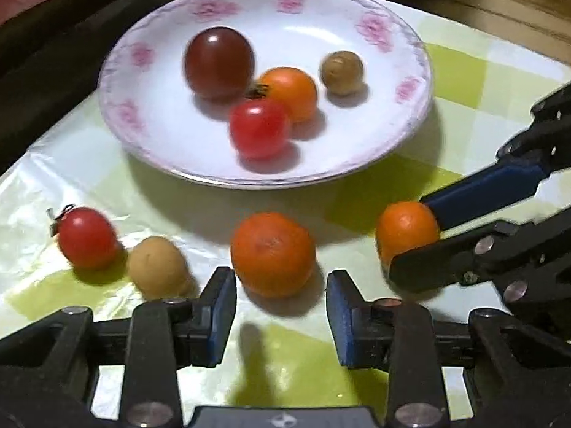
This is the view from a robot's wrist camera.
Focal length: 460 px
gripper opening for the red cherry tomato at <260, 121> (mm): 30
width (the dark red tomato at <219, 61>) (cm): 3.8
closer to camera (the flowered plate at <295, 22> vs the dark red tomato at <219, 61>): dark red tomato
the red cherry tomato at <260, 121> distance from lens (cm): 21.4
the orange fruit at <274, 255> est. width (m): 0.033
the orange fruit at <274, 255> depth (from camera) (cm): 16.8
